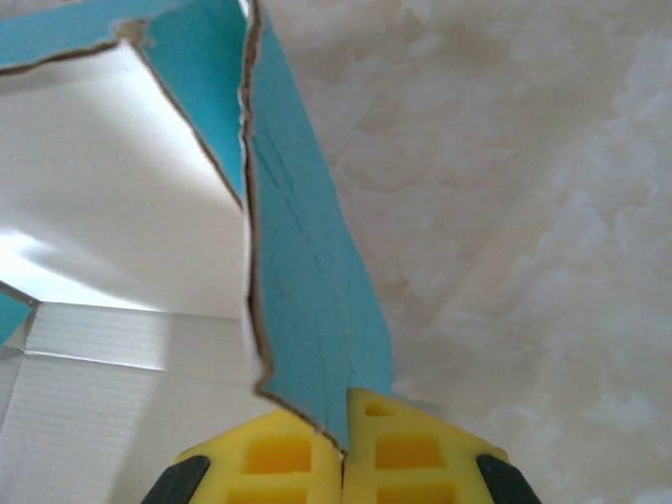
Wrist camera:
[INFO] offset from gripper axis to the thin blue paper box at (x=274, y=189) (meters; use signs: + is right and up): [-0.01, +0.05]
